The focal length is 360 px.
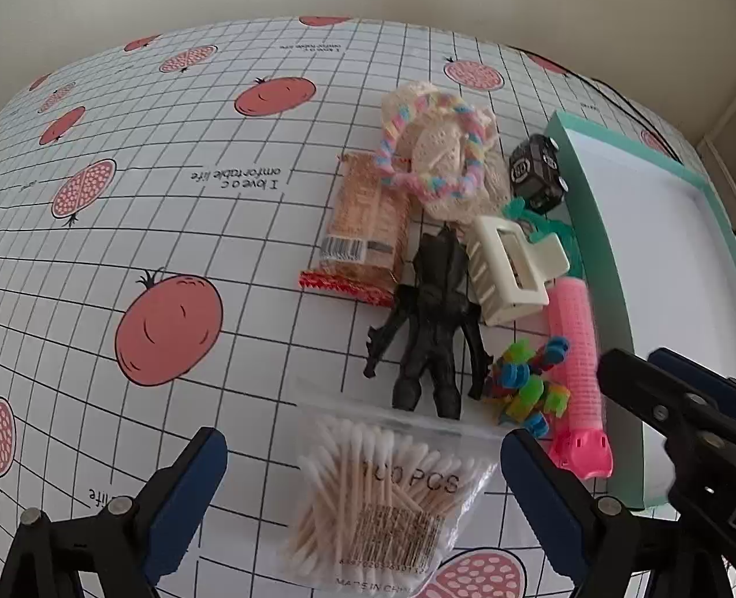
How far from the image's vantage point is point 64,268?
18.6cm

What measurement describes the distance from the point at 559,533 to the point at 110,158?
14.51 inches

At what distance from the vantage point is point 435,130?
190 millimetres

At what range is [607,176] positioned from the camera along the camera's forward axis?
0.245 meters

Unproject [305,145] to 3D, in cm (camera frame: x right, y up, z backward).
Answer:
(-4.3, 11.1, -23.5)

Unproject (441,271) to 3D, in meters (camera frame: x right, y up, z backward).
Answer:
(0.035, 0.013, -0.166)

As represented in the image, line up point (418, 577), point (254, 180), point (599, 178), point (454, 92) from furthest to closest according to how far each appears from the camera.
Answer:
1. point (454, 92)
2. point (599, 178)
3. point (254, 180)
4. point (418, 577)

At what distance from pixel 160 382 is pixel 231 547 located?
9.1 cm

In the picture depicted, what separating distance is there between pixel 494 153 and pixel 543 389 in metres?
0.154

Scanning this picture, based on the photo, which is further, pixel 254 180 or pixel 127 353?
pixel 254 180

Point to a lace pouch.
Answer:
[438,159]

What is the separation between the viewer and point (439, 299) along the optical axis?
0.160m

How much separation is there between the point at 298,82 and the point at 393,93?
0.390ft

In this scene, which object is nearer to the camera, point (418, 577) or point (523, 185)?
point (418, 577)

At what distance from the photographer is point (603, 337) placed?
17.7 cm

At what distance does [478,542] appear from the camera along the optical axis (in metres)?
0.134

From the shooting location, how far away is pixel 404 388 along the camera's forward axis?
148 mm

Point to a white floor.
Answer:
(671, 254)

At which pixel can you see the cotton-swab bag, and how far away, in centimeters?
(383, 509), 11.1 centimeters

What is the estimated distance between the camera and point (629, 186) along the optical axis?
244mm
